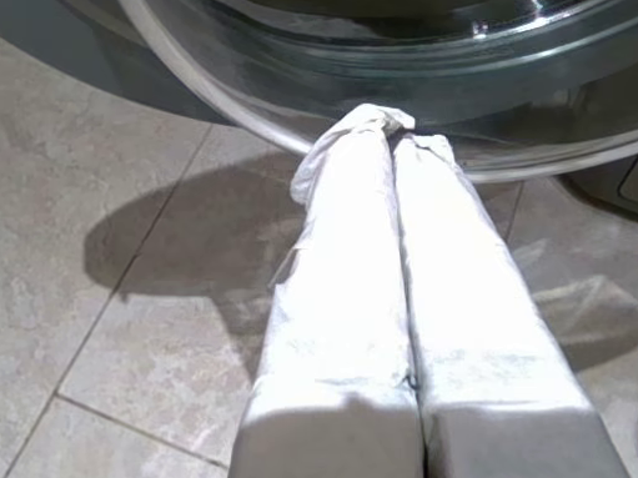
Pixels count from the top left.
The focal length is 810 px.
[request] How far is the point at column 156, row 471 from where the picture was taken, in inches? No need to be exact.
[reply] The point at column 156, row 471 sits about 28 in away.
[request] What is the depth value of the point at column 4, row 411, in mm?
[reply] That's 734 mm.
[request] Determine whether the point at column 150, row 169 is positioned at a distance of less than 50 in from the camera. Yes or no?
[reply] yes
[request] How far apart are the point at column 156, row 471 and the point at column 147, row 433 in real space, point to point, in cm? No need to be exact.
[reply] I'd say 3 cm.
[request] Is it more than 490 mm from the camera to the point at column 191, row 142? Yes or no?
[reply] yes
